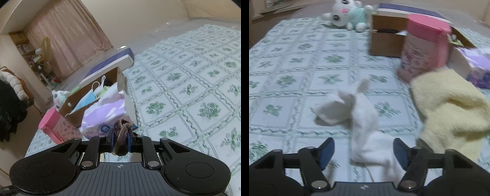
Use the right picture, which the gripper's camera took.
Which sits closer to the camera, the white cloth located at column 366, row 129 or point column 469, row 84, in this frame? the white cloth located at column 366, row 129
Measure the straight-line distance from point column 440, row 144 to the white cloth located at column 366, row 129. 11.0 cm
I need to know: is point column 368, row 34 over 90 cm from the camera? no
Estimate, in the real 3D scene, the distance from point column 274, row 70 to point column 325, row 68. 14.0 cm
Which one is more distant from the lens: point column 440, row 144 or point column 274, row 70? point column 274, row 70
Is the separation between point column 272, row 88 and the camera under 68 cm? yes
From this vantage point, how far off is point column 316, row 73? 32.6 cm
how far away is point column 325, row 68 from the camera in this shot 34.4 cm
